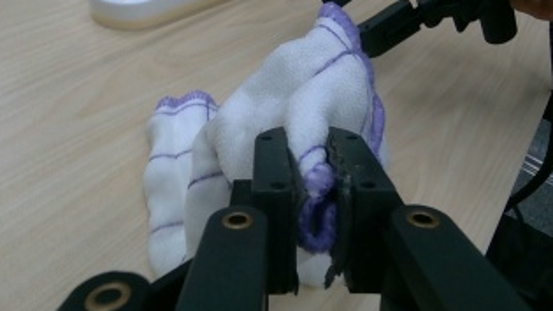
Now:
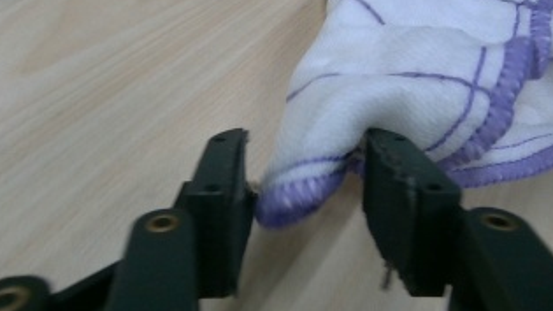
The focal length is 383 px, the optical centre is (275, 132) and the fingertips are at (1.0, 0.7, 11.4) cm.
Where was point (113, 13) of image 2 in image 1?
[134, 87]
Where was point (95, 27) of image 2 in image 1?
[123, 94]
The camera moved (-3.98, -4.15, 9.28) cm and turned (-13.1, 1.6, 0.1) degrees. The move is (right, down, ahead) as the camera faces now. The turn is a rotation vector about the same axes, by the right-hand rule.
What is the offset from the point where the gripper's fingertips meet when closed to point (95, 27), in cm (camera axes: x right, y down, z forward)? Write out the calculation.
Same point in image 1: (123, 94)
Lens distortion: small, but there's too little parallax to triangulate reliably
Depth by eye ≈ 15.6 cm
Right of the camera = (x - centre x) · depth / focal length = (95 - 275) · 15.6 / 383 = -7.3 cm
Down from the camera = (y - centre y) · depth / focal length = (27 - 132) · 15.6 / 383 = -4.3 cm
From the fingertips = (right, down, depth) - fingertips = (-7.3, -4.3, 15.6) - (1.0, 0.7, 11.4) = (-8.3, -5.0, 4.2) cm
Between the fingers? no
